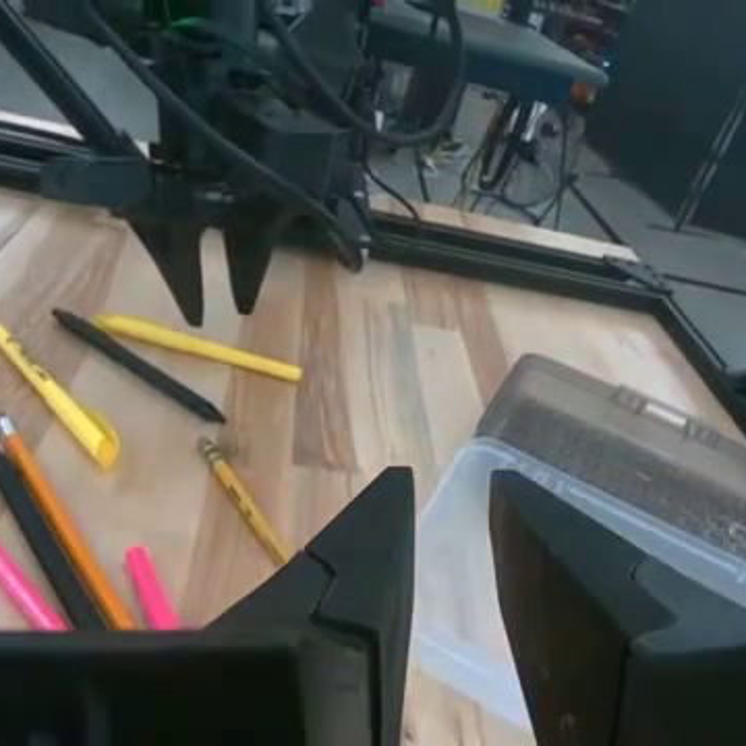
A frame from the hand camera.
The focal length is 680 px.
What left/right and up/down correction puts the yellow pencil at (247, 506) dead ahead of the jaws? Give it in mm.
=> Left 84 millimetres, down 125 millimetres.
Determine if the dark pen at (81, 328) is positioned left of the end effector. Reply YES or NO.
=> YES.
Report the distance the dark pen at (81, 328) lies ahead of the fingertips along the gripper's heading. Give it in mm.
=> 313 millimetres.
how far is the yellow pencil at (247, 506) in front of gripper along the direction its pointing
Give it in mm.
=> 201 millimetres.
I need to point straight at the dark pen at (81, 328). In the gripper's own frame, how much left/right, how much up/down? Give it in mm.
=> Left 207 millimetres, down 63 millimetres.
